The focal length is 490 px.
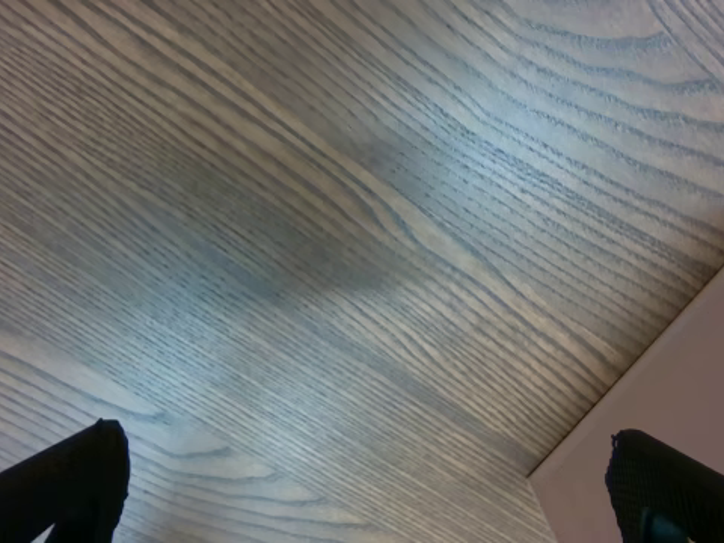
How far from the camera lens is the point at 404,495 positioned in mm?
278

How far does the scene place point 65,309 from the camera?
0.775ft

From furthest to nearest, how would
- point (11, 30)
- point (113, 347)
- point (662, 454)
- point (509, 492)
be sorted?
point (509, 492) → point (113, 347) → point (11, 30) → point (662, 454)

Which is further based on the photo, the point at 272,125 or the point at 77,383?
the point at 77,383

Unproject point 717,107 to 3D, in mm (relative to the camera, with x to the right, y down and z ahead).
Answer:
(159, -73, 213)

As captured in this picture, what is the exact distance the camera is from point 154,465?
26.7cm

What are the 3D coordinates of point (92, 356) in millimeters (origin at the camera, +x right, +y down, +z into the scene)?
(-133, 42, 245)

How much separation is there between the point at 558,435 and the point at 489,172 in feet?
0.499

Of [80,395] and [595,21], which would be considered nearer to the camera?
[595,21]

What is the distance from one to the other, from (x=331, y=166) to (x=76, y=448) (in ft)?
0.524

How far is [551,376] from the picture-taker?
255 mm

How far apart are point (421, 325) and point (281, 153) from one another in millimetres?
106

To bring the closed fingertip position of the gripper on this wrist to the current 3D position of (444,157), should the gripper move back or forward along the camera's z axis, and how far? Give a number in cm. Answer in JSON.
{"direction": "forward", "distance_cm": 12.2}

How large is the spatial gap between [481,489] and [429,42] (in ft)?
0.775

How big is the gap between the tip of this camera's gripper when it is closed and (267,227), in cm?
14.8

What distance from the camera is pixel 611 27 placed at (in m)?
0.202

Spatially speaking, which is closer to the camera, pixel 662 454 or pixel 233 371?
pixel 662 454

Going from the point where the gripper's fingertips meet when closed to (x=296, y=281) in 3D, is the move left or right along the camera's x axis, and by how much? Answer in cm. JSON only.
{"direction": "left", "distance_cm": 3.2}

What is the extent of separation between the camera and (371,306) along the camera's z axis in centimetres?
24.0

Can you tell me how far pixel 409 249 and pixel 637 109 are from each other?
0.118 meters

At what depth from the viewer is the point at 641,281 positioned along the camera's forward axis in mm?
239

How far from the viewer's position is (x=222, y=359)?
247 millimetres

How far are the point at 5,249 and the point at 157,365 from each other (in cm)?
8.6

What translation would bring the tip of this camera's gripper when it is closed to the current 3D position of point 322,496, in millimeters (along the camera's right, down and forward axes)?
(-24, 94, 182)

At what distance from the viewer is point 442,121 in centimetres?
21.2

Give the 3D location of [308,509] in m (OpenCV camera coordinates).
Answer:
(-0.030, 0.136, 0.279)

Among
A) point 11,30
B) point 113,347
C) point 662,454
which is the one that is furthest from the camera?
point 113,347
